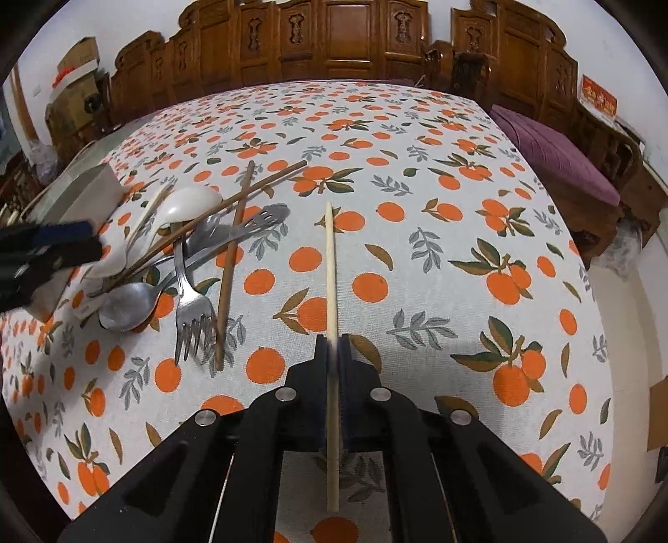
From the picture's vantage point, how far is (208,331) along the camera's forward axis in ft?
0.451

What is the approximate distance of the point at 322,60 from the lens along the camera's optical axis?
0.844 metres

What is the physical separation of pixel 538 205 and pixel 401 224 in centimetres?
17.2

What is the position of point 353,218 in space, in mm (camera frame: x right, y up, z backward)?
(16, 46, -184)

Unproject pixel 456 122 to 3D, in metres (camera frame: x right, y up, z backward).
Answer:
(0.192, 0.247, -0.309)

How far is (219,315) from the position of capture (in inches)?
5.64

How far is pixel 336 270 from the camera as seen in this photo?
15.8 cm

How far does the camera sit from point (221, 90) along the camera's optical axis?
991mm

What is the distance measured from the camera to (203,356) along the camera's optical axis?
0.129 meters

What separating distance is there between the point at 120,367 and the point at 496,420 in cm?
23.1

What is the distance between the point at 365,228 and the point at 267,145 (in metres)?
0.178

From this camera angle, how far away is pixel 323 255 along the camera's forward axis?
16.6cm

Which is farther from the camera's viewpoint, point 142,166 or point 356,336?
point 142,166

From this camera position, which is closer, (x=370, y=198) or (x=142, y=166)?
(x=370, y=198)

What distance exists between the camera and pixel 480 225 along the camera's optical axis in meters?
0.178

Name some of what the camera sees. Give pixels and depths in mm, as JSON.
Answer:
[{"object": "pale wooden chopstick", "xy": [330, 271], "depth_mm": 156}, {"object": "orange-print tablecloth", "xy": [417, 188], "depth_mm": 204}]

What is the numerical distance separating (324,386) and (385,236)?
0.385ft

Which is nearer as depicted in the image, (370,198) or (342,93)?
(370,198)
